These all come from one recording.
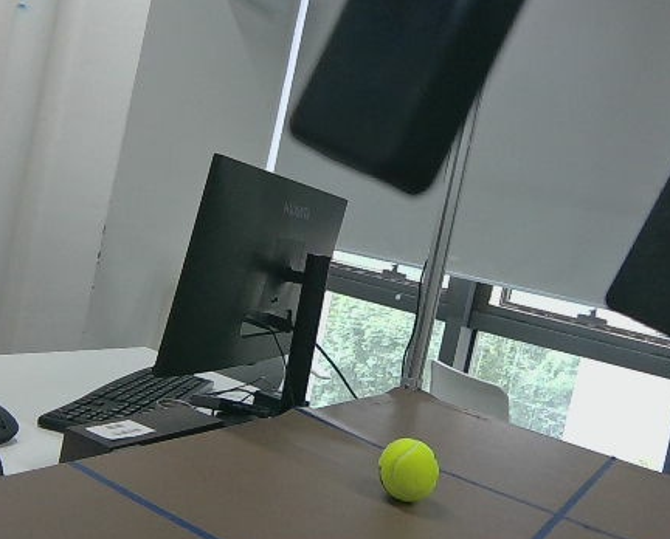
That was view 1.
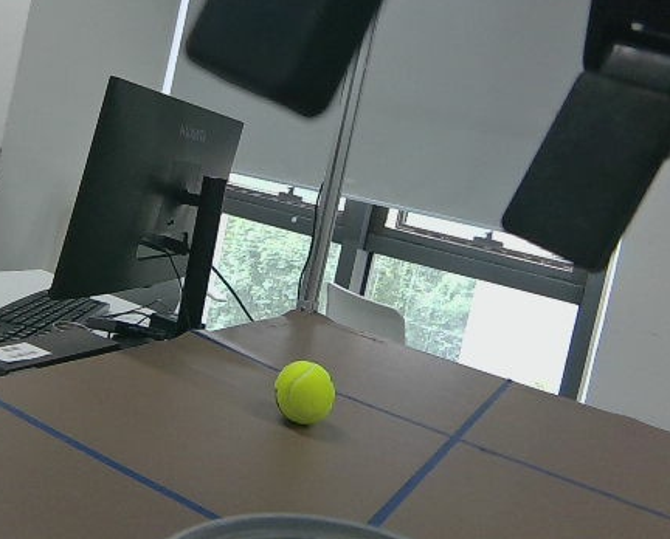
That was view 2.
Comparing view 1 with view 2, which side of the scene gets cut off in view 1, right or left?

right

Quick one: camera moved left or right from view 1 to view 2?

right

